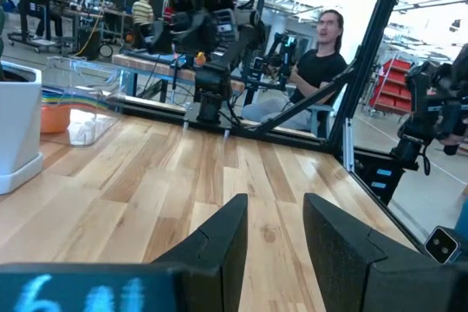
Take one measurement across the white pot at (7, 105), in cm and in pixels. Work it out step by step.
True size ≈ 17.3 cm
Opposite edges: (8, 62), (8, 191)
Size in the image = 191 - 62 = 129 px
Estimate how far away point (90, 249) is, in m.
0.298
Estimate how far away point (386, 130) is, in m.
3.860
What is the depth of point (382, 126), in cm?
406.1
